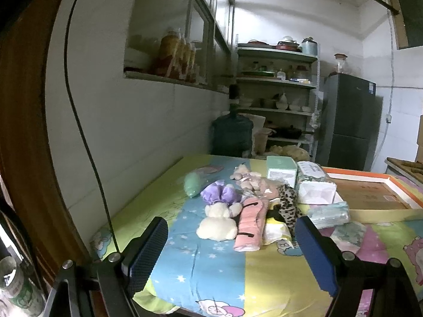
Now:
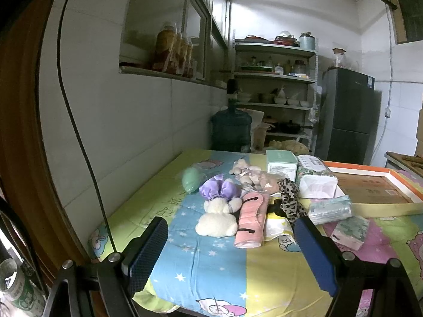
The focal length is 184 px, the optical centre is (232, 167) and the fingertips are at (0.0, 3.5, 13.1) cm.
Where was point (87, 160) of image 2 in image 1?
[92, 163]
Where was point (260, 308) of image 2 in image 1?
[257, 309]
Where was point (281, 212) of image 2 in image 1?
[279, 217]
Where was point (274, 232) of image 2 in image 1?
[272, 237]
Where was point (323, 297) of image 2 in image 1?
[317, 301]
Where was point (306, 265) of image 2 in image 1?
[306, 266]
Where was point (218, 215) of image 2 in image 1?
[219, 219]
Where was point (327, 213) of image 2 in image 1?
[325, 219]
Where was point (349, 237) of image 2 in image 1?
[345, 242]
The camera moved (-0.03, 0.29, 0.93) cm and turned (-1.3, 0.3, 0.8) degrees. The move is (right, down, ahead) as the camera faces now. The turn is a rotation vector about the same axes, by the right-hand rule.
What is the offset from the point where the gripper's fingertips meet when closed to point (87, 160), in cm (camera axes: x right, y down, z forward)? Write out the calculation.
Same point in image 1: (92, 163)
Lens distortion: too large to triangulate
Depth ≈ 15.5 cm
Right of the camera ≈ -16.1 cm
Down from the camera ≈ -0.8 cm
From the fingertips = (right, down, depth) - fingertips = (-16.1, -0.8, 15.5) - (0.0, 3.5, 13.1) = (-16.1, -4.3, 2.4) cm
Between the fingers? no
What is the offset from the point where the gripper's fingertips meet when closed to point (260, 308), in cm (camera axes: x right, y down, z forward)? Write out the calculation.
Same point in image 1: (257, 309)
Lens distortion: too large to triangulate
Depth ≈ 17.1 cm
Right of the camera ≈ 3.3 cm
Down from the camera ≈ 16.9 cm
From the fingertips = (right, down, depth) - fingertips = (3.3, 16.9, 17.1) - (0.0, 3.5, 13.1) = (3.3, 13.4, 4.0) cm
Between the fingers? no
